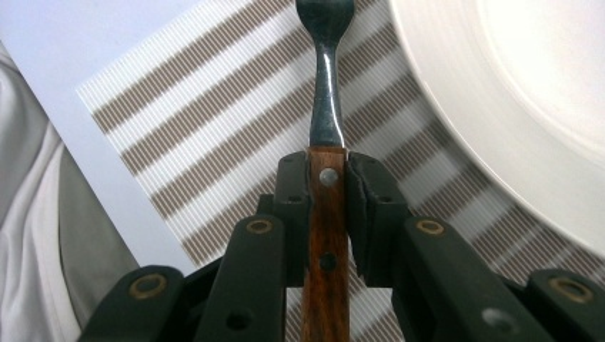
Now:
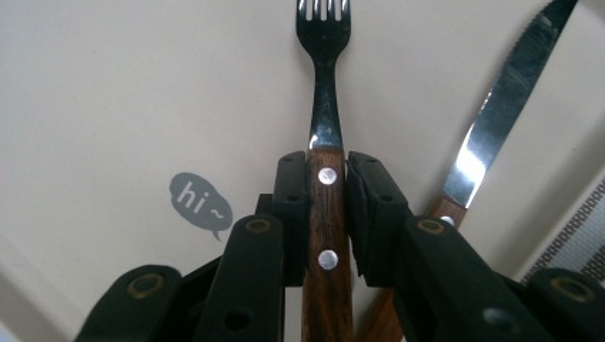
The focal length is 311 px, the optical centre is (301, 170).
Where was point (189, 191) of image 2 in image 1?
out of view
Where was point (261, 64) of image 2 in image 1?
out of view
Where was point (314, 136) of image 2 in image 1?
moved
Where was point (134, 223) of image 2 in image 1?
out of view
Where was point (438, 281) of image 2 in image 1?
on the gripper
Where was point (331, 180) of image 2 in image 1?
moved
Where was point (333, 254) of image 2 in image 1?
moved
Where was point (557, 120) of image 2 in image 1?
out of view
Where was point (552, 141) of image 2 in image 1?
out of view
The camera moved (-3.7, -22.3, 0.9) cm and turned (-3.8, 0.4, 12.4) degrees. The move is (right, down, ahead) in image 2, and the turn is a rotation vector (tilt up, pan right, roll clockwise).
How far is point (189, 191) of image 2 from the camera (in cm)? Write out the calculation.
In image 1: out of view, so can't triangulate
Depth by eye ≈ 13.4 cm
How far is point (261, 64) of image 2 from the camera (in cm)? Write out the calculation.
In image 1: out of view, so can't triangulate
Depth by eye ≈ 13.7 cm
